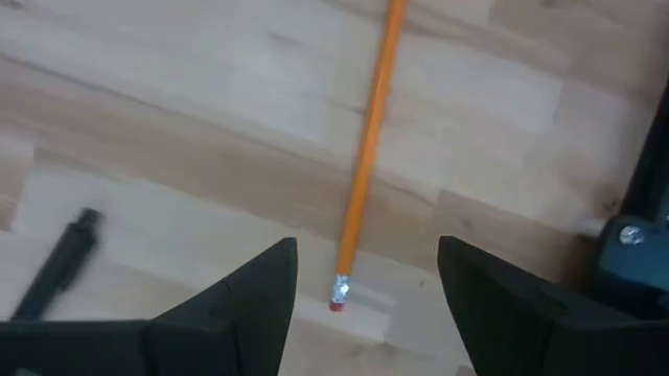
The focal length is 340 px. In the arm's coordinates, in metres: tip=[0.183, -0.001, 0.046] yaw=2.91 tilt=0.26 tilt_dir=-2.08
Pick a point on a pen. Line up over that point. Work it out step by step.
Pen: pixel (52, 264)
Spot straight below the gripper: (347, 214)
Gap right in the image ≈ -0.139 m
Gap up in the image ≈ -0.021 m
Image right, in the arm's axes = (cos(yaw), sin(yaw)) = (cos(2.91), sin(2.91)) = (-0.973, 0.230)
Image up, in the arm's axes = (-sin(yaw), cos(yaw)) = (-0.230, -0.973)
Move = gap right × image right + gap up × image up = -0.139 × (-0.973, 0.230) + (-0.021) × (-0.230, -0.973) = (0.140, -0.012) m
Goal = tip + move = (0.183, -0.001) + (0.140, -0.012) = (0.323, -0.013) m
Length of the move = √(0.140² + (-0.012)²) = 0.141 m
Lined up to begin with (within 0.02 m)? 0.141 ≥ 0.02, so no
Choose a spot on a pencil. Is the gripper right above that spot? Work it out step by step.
Pencil: pixel (365, 165)
Spot straight below the gripper: (347, 214)
Gap right in the image ≈ 0.009 m
Gap up in the image ≈ 0.025 m
Image right, in the arm's axes = (cos(yaw), sin(yaw)) = (cos(2.91), sin(2.91)) = (-0.973, 0.230)
Image up, in the arm's axes = (-sin(yaw), cos(yaw)) = (-0.230, -0.973)
Move = gap right × image right + gap up × image up = 0.009 × (-0.973, 0.230) + 0.025 × (-0.230, -0.973) = (-0.015, -0.022) m
Goal = tip + move = (0.183, -0.001) + (-0.015, -0.022) = (0.168, -0.023) m
Length of the move = √((-0.015)² + (-0.022)²) = 0.027 m
Lined up (within 0.02 m)? 0.027 ≥ 0.02, so no
